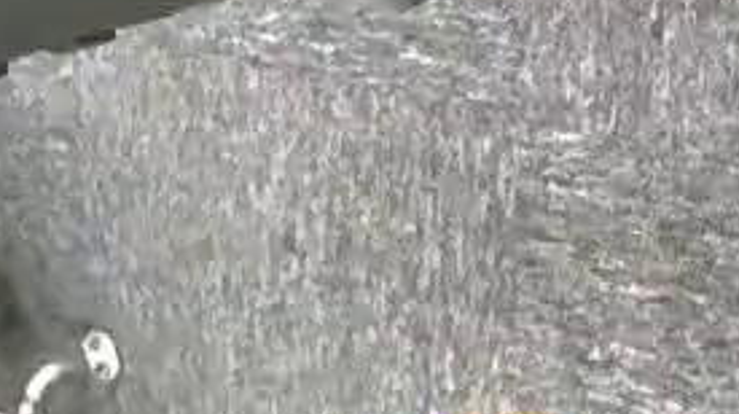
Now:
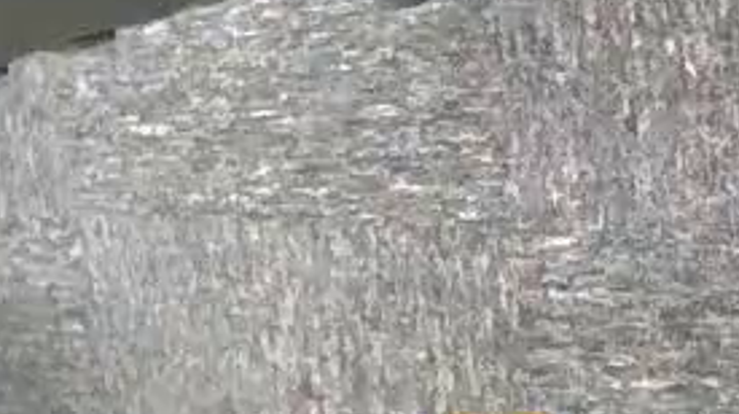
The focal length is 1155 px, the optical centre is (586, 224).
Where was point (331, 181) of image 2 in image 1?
[340, 39]
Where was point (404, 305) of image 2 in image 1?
[399, 175]
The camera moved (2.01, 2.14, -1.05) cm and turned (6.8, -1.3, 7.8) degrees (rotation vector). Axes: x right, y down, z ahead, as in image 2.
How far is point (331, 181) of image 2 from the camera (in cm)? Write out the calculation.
Same point in image 1: (340, 39)
Lens distortion: small
Without the rotation = (340, 39) rotated by (-6.8, 1.3, -7.8) degrees = (356, 210)
Parallax in y = 210 - 181 = 29 px
Pixels from centre = 210 - 224 = -14 px
Depth = (focal length * move down - pixels from centre * move ahead) / parallax = (1155 * 2.14 - (-14) * (-1.05)) / 29 = (2471.7 - 14.7) / 29 = 2457 / 29 = 84.7 cm
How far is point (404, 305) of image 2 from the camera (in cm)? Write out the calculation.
Same point in image 1: (399, 175)
Lens distortion: small
Without the rotation = (399, 175) rotated by (-6.8, 1.3, -7.8) degrees = (430, 336)
Parallax in y = 336 - 305 = 31 px
Pixels from centre = 336 - 224 = 112 px
Depth = (focal length * move down - pixels from centre * move ahead) / parallax = (1155 * 2.14 - 112 * (-1.05)) / 31 = (2471.7 - (-117.6)) / 31 = 2589.3 / 31 = 83.5 cm
